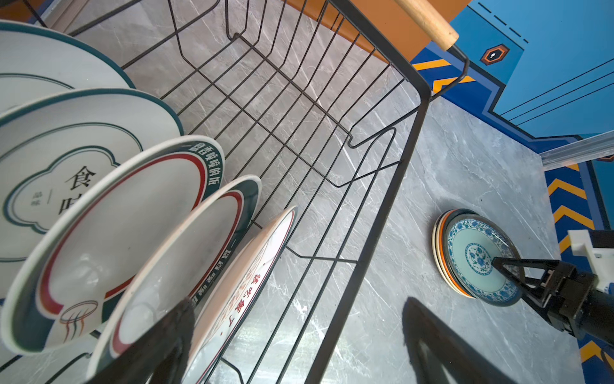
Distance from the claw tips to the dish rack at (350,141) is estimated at 0.35 metres.
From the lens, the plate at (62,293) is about 0.15 metres away.
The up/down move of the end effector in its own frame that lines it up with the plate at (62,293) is 0.04 metres down.
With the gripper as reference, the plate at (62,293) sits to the left.
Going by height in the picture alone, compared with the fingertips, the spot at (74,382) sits lower.
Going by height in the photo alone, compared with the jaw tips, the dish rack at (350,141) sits higher.
